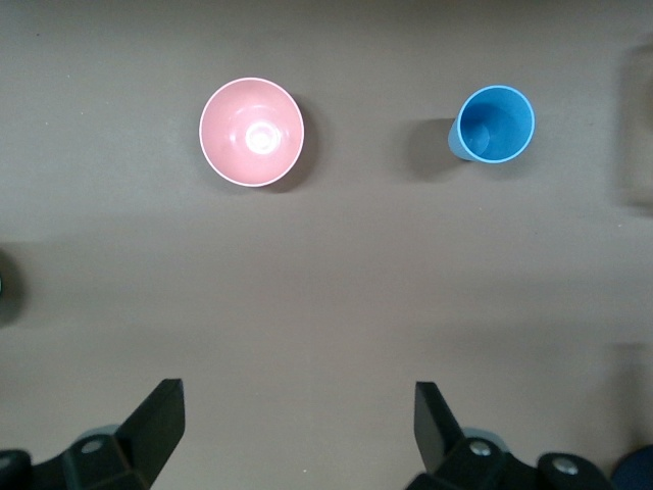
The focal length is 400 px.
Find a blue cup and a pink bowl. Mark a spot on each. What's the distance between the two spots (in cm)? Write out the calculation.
Blue cup: pixel (493, 128), depth ≈ 51.0 cm
Pink bowl: pixel (250, 123), depth ≈ 53.6 cm
Difference in the image plane ≈ 32.1 cm
Depth difference = 53.6 - 51.0 = 2.6 cm
Total distance = √(difference in the image plane² + depth difference²) = √(32.1² + 2.6²) = 32.2 cm
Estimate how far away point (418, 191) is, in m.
0.54
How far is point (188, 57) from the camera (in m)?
0.54
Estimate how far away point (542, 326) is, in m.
0.55
